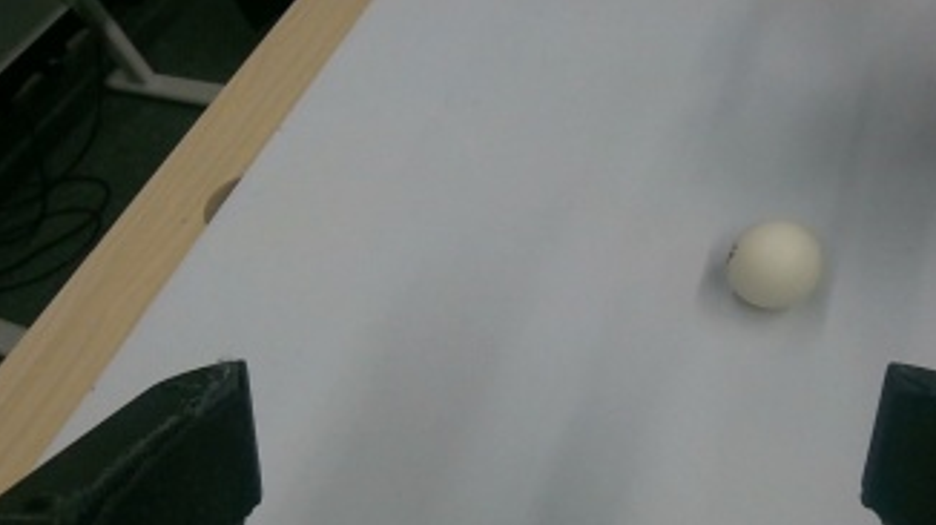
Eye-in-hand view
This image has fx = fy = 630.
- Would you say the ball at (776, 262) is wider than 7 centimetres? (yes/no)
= no
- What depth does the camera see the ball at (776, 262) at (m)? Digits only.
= 0.267
